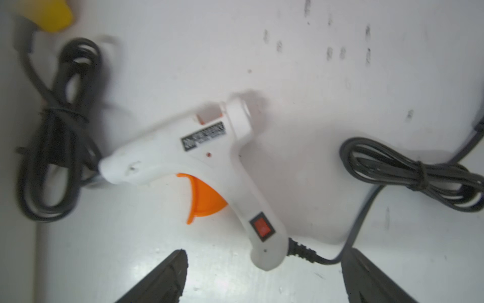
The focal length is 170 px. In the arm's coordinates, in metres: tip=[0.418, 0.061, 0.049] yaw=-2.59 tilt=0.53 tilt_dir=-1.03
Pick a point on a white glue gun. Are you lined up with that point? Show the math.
White glue gun: at (192, 147)
Going straight down, the gripper lands at: (256, 245)
Gap right in the image ≈ -0.040 m
Gap up in the image ≈ 0.057 m
Image right, in the arm's axes = (cos(yaw), sin(yaw)) = (cos(-2.59), sin(-2.59)) = (-0.852, -0.524)
Image up, in the arm's axes = (-sin(yaw), cos(yaw)) = (0.524, -0.852)
Move = gap right * image right + gap up * image up = -0.040 * (-0.852, -0.524) + 0.057 * (0.524, -0.852) = (0.064, -0.028) m
Target = tip + move = (0.418, 0.061) + (0.064, -0.028) = (0.482, 0.033) m
Length of the move = sqrt(0.064^2 + (-0.028)^2) = 0.070 m
Lined up (within 0.02 m)? 0.070 >= 0.02, so no
